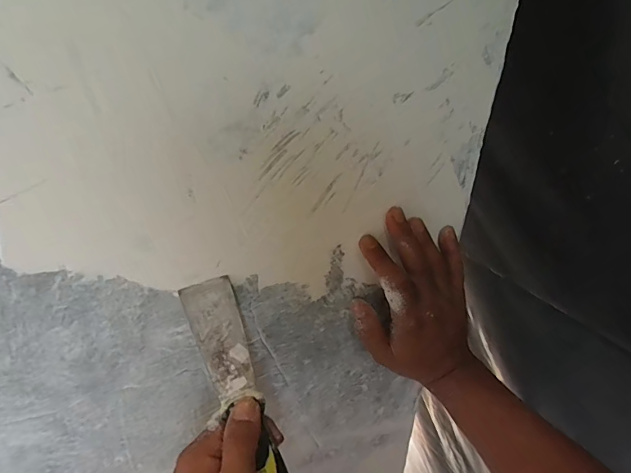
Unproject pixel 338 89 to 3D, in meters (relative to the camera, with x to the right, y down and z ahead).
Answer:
(0.017, -0.100, 0.295)

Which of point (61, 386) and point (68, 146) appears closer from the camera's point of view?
point (68, 146)

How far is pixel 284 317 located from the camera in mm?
354

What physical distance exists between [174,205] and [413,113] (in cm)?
18.4

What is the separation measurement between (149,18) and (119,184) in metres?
0.10

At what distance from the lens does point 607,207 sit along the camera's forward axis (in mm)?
342

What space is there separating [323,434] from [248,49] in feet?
1.18

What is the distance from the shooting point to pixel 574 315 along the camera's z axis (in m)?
0.39

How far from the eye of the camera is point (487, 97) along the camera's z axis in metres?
0.32

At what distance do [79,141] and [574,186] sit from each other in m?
0.39

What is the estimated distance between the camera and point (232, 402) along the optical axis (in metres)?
0.30

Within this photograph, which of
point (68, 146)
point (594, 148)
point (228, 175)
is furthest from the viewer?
point (594, 148)

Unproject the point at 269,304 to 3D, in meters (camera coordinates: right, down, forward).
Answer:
(-0.037, 0.057, 0.344)

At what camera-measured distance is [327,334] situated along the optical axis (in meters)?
0.38

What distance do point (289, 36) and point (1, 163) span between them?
7.21 inches

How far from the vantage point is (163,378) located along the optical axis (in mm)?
344

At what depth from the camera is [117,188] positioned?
0.28 m

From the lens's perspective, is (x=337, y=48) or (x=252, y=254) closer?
(x=337, y=48)

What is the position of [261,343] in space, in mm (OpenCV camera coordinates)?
(-45, 92, 357)

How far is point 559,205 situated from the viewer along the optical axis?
1.268ft

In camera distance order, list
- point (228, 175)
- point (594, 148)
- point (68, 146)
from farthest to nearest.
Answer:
point (594, 148) > point (228, 175) > point (68, 146)

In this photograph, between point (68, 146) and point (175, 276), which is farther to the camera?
point (175, 276)

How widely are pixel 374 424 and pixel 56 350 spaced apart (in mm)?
307
